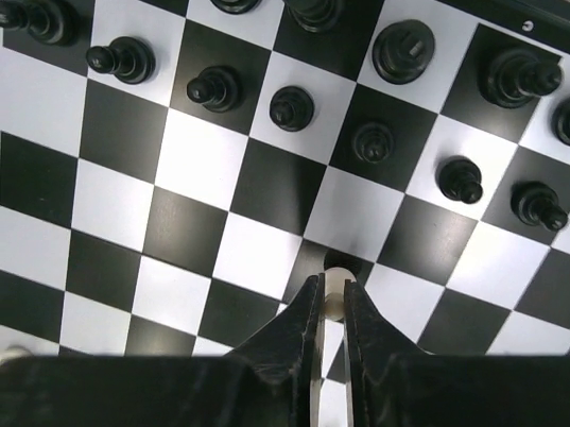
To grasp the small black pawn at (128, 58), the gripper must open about 0.8 in.
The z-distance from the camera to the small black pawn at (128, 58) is 5.5 in.
